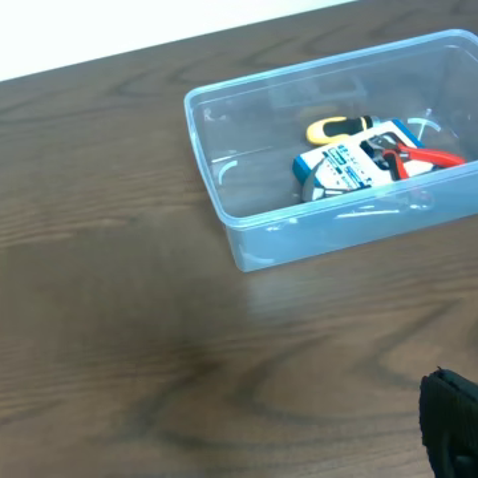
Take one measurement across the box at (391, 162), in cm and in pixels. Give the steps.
True span ≈ 19.8 cm
Opposite edges: (363, 49), (408, 231)
Span in pixels = √((408 - 363)² + (231 - 49)²) = 187 px
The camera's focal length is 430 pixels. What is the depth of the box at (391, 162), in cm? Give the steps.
Depth = focal length × true span / span in pixels = 430 × 19.8 / 187 = 45.5 cm
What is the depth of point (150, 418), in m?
0.36
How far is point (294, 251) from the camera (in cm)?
41.2
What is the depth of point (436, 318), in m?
0.38
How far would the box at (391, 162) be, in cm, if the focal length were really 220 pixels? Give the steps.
Depth = focal length × true span / span in pixels = 220 × 19.8 / 187 = 23.3 cm
